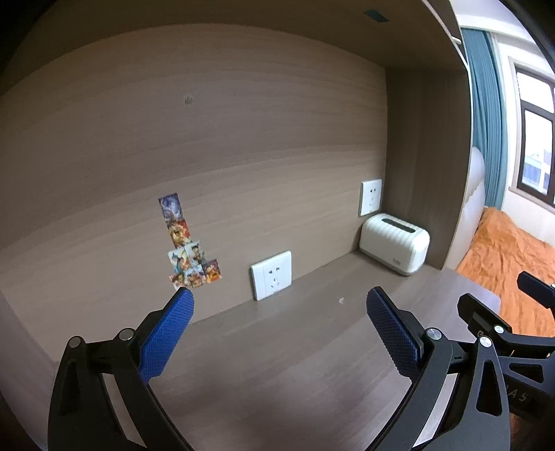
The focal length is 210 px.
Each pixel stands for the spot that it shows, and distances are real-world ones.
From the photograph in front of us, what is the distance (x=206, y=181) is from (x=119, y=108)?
166 mm

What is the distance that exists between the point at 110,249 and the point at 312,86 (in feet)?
1.351

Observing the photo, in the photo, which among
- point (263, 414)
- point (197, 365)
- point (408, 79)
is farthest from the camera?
point (408, 79)

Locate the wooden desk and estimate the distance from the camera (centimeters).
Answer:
(277,364), 28.3 centimeters

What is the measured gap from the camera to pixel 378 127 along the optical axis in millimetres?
431

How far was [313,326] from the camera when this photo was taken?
1.139 feet

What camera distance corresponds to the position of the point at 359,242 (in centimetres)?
55.2

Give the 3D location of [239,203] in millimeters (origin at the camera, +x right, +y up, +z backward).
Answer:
(-58, 44, -322)

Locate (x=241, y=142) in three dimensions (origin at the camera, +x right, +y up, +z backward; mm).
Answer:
(-51, 130, -284)

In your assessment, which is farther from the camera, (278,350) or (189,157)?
(278,350)

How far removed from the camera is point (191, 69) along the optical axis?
20.1 centimetres

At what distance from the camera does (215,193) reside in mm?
295

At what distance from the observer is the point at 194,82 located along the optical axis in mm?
212

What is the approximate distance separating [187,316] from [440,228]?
54.6 centimetres

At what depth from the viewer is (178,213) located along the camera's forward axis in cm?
27.5

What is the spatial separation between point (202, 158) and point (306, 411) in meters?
0.372

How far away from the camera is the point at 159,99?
0.199 meters
